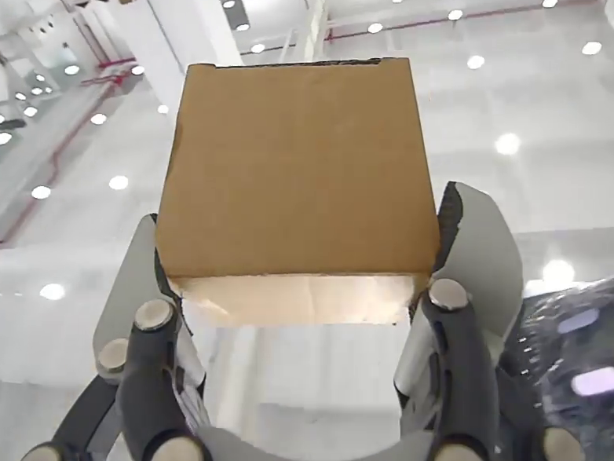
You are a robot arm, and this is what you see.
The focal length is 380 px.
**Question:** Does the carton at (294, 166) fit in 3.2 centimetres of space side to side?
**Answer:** no

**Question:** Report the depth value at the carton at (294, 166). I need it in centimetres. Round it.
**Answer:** 11 centimetres

